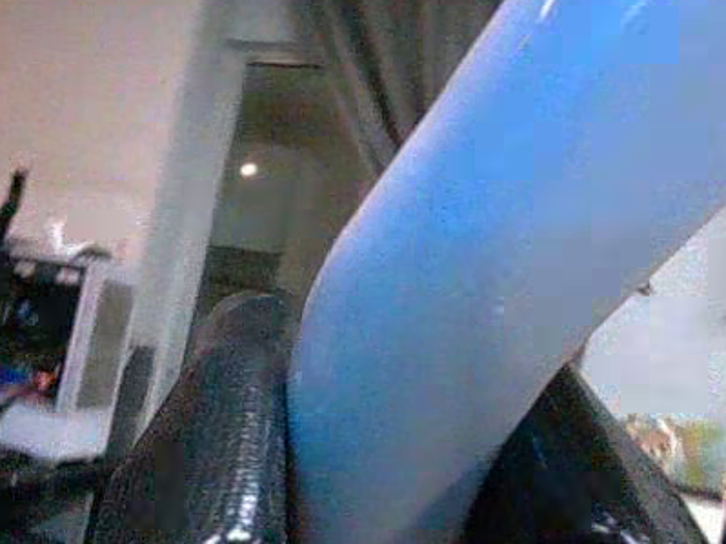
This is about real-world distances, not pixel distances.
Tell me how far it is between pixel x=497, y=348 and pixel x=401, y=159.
Approx. 0.018 metres.
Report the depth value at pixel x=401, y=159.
Approx. 0.064 metres.
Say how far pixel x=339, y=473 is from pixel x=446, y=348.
Approx. 0.015 metres.
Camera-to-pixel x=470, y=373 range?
Approx. 0.062 metres.
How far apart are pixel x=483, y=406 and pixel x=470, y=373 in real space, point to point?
Approx. 0.003 metres.
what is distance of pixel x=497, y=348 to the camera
Approx. 0.061 metres.
